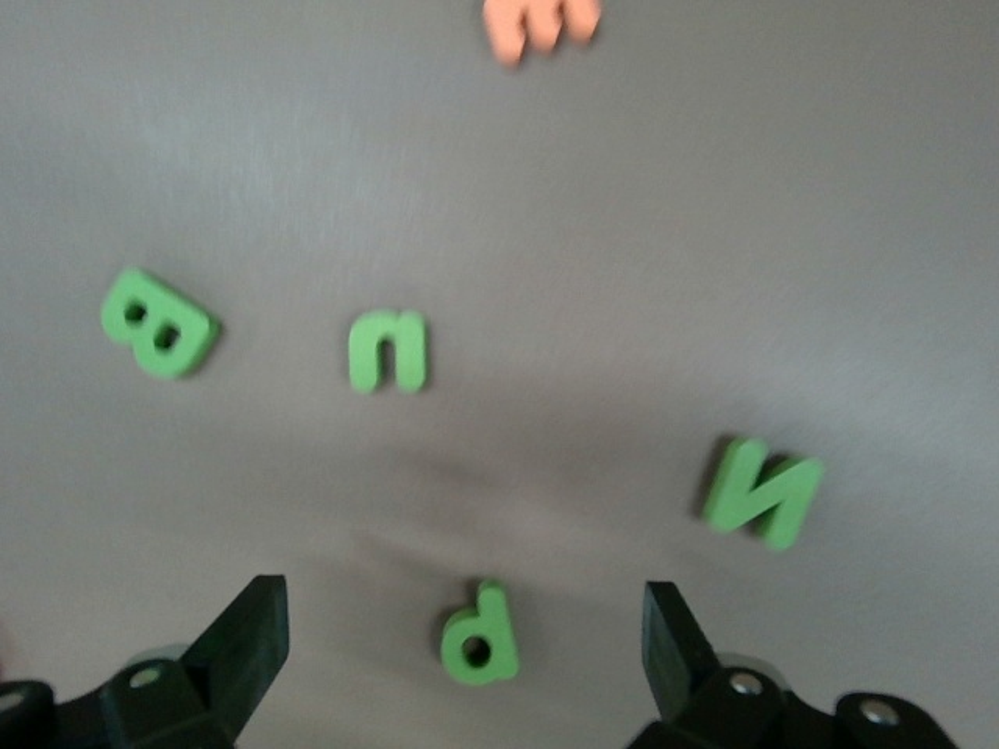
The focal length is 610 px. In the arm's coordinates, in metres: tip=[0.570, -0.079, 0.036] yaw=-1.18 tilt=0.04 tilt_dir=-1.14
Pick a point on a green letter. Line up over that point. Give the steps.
Green letter: pixel (743, 495)
Where the gripper would land: (469, 554)
Gap right in the picture ≈ 0.090 m
Gap up in the picture ≈ 0.020 m
Picture right, in the arm's axes = (cos(yaw), sin(yaw)) = (cos(-1.18), sin(-1.18)) = (0.381, -0.925)
Picture up, in the arm's axes = (-sin(yaw), cos(yaw)) = (0.925, 0.381)
Move = gap right · picture right + gap up · picture up = 0.090 · (0.381, -0.925) + 0.020 · (0.925, 0.381) = (0.053, -0.076) m
Target = tip + move = (0.570, -0.079) + (0.053, -0.076) = (0.623, -0.155) m
Distance to move = √(0.053² + (-0.076)²) = 0.093 m
Lined up already (within 0.02 m)? 0.093 ≥ 0.02, so no
